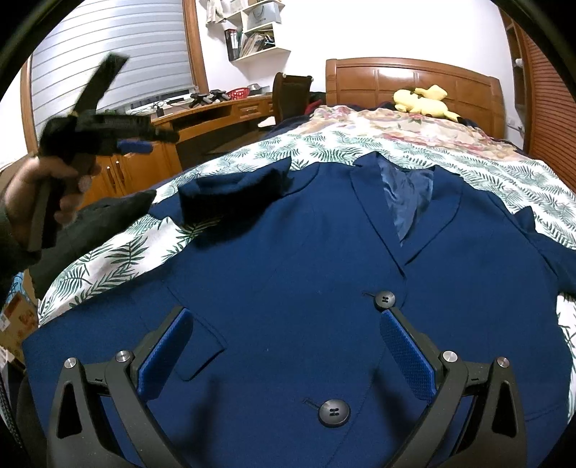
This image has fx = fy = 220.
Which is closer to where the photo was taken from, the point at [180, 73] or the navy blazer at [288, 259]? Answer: the navy blazer at [288, 259]
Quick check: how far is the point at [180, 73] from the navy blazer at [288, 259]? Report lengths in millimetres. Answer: 1840 millimetres
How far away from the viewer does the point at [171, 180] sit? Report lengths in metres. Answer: 0.606 metres
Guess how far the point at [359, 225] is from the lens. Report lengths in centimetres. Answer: 27.4 centimetres
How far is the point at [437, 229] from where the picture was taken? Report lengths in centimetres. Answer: 23.7 centimetres
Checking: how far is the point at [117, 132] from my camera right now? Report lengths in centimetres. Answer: 15.7 centimetres
